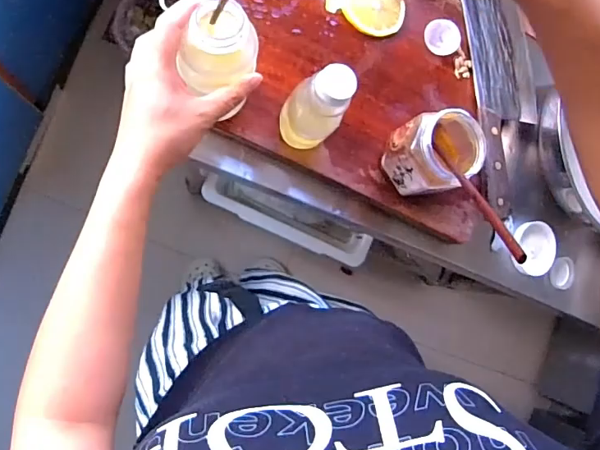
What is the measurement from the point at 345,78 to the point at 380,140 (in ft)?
0.543

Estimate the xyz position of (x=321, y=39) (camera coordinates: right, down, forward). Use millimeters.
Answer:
(30, -201, 530)

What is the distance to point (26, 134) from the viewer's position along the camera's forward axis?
1057 mm

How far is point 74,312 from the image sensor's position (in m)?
0.323

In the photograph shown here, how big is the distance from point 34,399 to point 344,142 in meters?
0.388

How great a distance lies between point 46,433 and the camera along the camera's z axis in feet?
0.956

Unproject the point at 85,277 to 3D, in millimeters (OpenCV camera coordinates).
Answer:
(-149, 39, 331)

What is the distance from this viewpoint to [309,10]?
0.529m

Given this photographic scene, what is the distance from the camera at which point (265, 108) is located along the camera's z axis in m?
0.513

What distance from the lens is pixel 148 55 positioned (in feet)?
1.145

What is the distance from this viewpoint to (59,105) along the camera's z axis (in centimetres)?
118.0

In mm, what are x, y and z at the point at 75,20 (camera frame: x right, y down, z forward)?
(-532, -505, 1076)

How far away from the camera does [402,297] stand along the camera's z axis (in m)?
1.405

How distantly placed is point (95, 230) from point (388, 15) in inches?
15.79

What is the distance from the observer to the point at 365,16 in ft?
1.732
